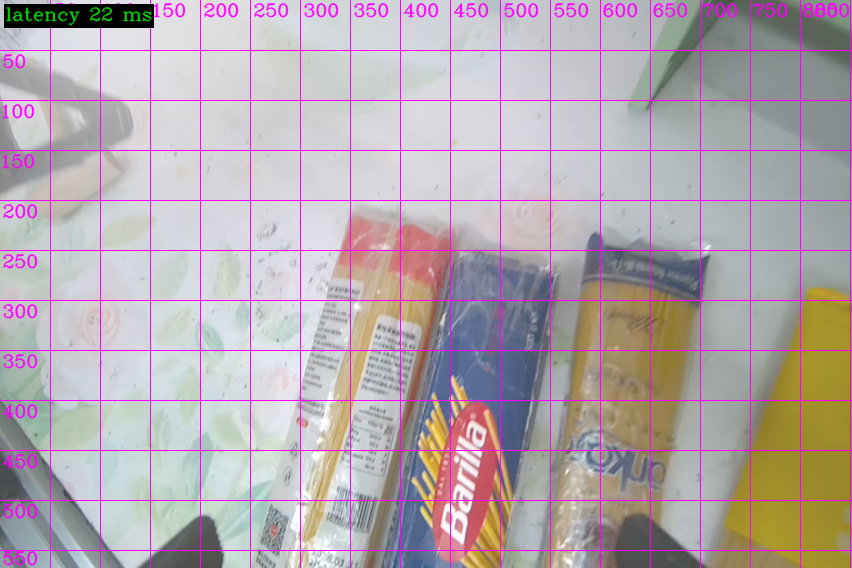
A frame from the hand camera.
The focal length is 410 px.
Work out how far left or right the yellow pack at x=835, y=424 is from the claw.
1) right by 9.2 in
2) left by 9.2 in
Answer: 1
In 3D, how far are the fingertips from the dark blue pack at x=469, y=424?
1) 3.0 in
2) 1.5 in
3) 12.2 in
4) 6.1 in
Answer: 4
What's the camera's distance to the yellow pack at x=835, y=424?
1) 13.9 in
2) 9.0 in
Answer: 2
